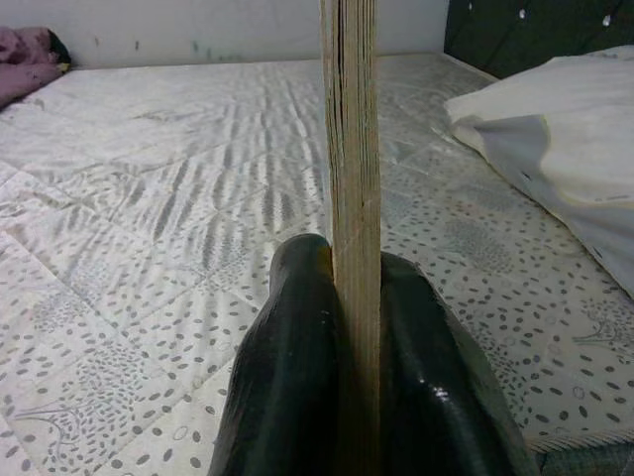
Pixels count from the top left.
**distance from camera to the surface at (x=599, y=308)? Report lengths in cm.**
About 39.1 centimeters

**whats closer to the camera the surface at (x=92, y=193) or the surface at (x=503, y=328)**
The surface at (x=503, y=328)

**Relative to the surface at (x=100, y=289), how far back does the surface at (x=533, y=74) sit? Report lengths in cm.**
About 21.1 centimeters

